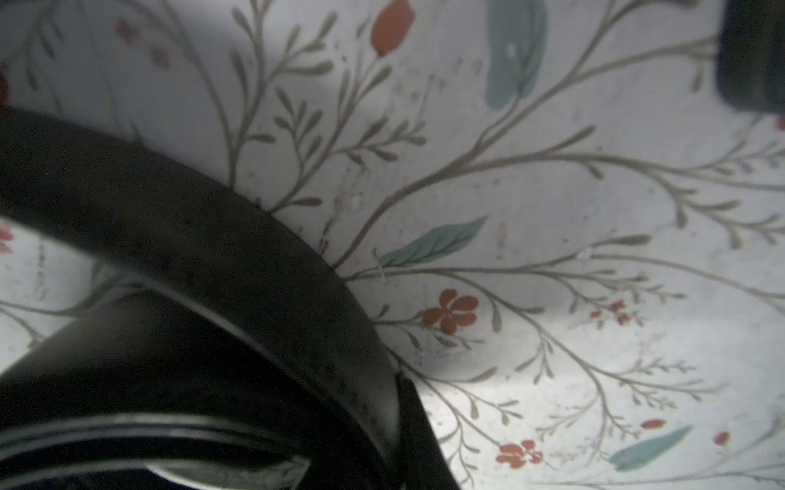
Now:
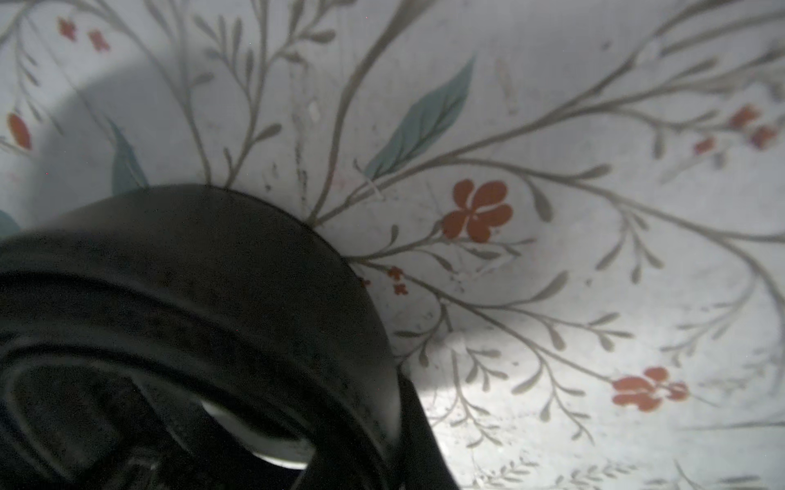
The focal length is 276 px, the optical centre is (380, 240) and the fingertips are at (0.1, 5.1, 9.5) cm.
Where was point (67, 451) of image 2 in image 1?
out of view
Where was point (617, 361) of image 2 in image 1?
[508, 432]
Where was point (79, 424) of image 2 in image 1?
out of view
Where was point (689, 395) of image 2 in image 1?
[542, 461]
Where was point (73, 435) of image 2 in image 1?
out of view
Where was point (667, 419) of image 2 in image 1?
[525, 475]
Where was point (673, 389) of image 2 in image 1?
[534, 456]
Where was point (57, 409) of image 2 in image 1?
out of view
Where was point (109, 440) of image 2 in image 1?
out of view
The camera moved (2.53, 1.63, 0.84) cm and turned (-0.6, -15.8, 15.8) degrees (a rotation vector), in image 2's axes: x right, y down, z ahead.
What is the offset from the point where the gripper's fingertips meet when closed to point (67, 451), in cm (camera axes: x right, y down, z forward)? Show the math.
In image 1: out of view, so can't triangulate
Estimated depth ~ 8.2 cm
Right of the camera ~ -9.4 cm
Down from the camera ~ 5.9 cm
Offset = (right, down, depth) - fingertips = (-9.4, 5.9, 8.2) - (0.1, 5.1, 9.5) = (-9.5, 0.8, -1.3) cm
Is that point where the fingertips would close? no
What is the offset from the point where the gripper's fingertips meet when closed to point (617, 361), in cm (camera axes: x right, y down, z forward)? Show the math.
In image 1: (508, 432)
Lens distortion: small
With the camera's turn undone = (508, 432) rotated by (0.6, 15.8, -15.8) degrees = (678, 408)
Disparity in x = 678 - 617 = 61 px
Pixels from centre = 678 - 380 = 298 px
Depth = (focal length * move right - pixels from centre * move ahead) / disparity = (276 * 2.53 - 298 * 0.84) / 61 = (698.28 - 250.32) / 61 = 447.96 / 61 = 7.3 cm
Right of the camera ~ 6.3 cm
Down from the camera ~ 3.0 cm
Offset = (right, down, depth) - fingertips = (6.3, 3.0, 7.3) - (0.1, 5.1, 9.5) = (6.2, -2.1, -2.2) cm
Is that point where the fingertips would close? no
